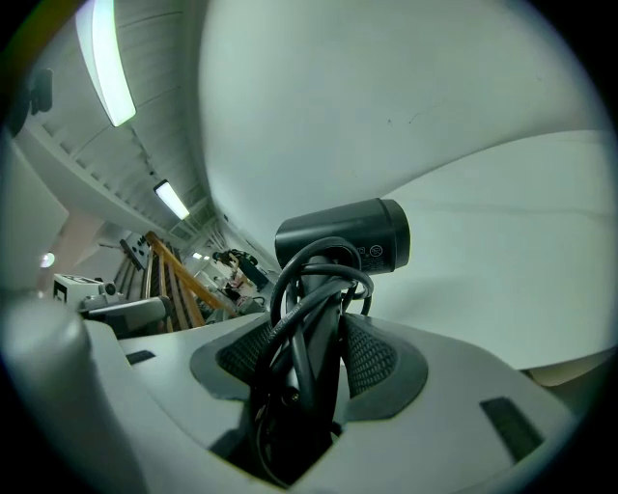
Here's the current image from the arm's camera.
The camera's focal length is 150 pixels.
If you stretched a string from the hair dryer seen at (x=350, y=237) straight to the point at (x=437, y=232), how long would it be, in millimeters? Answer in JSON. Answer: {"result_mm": 245}
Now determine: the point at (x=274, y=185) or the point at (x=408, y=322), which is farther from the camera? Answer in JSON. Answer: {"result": "point at (x=274, y=185)"}
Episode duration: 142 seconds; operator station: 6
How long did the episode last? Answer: The episode lasted 142 seconds.
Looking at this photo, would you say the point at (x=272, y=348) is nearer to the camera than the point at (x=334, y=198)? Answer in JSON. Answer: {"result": true}
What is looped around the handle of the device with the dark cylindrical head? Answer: A black cord
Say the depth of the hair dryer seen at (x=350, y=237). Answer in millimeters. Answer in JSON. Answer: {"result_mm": 121}
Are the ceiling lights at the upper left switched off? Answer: No, the ceiling lights are on.
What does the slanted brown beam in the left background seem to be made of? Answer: Wood
